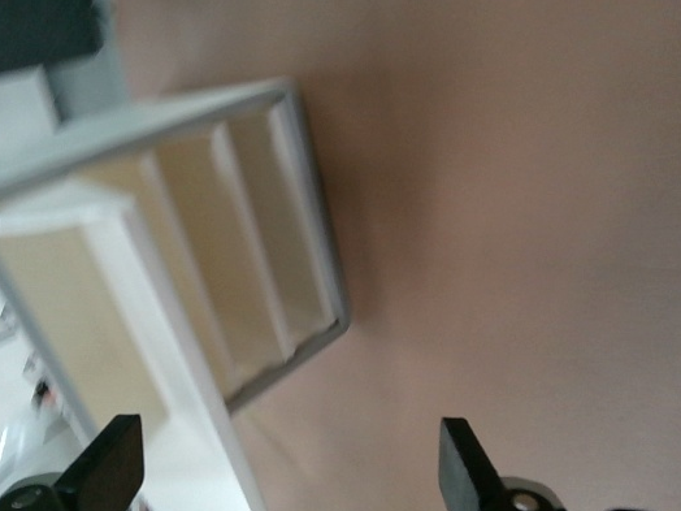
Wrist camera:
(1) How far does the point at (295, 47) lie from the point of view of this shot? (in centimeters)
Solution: 44.7 centimeters.
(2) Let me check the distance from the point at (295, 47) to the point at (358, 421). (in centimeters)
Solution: 47.8 centimeters.
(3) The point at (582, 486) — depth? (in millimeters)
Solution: 417 millimeters.
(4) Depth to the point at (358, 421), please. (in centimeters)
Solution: 68.2 centimeters.
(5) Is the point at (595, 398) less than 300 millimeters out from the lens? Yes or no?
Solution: No.
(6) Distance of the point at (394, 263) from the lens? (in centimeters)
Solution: 47.6 centimeters.
